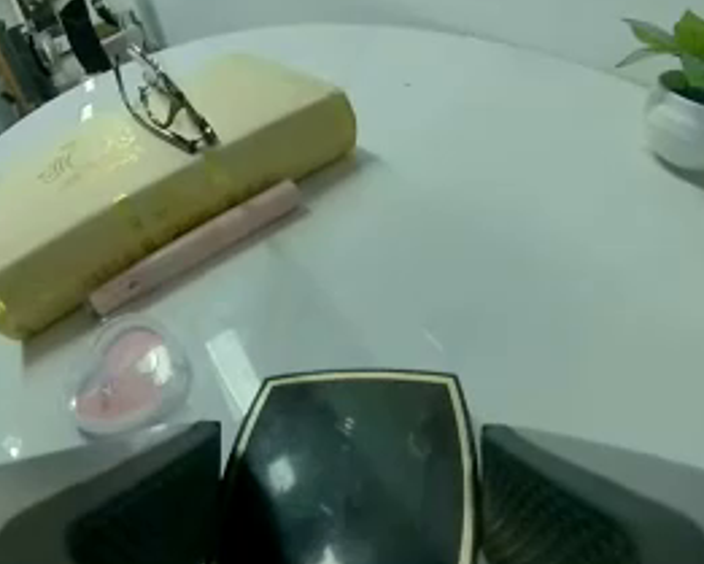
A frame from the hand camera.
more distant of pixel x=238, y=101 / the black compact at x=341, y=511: pixel x=238, y=101
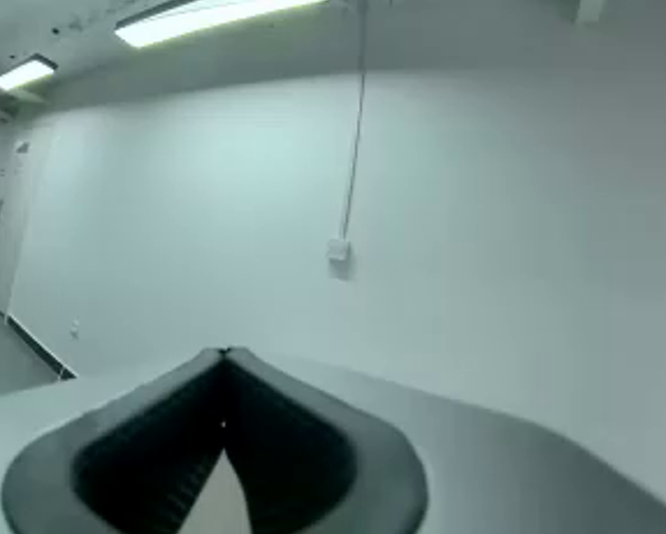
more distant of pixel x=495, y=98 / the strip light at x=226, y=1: pixel x=495, y=98
